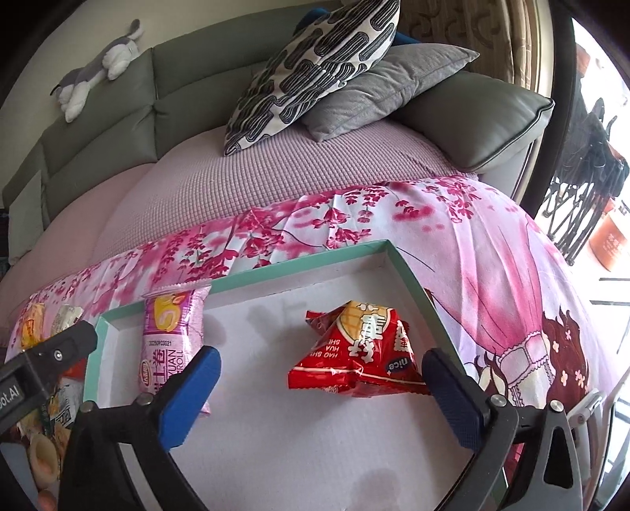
the red snack pack located at (364, 354) distance to camera ... 4.2 inches
closer: the tray located at (299, 261) or the pink snack pack located at (171, 346) ... the pink snack pack
the spot at pixel (323, 95) to the spot at pixel (378, 224) depth separation ... 3.1 inches
3D dist the red snack pack located at (364, 354) to the tray located at (299, 261) ... 3.9 inches
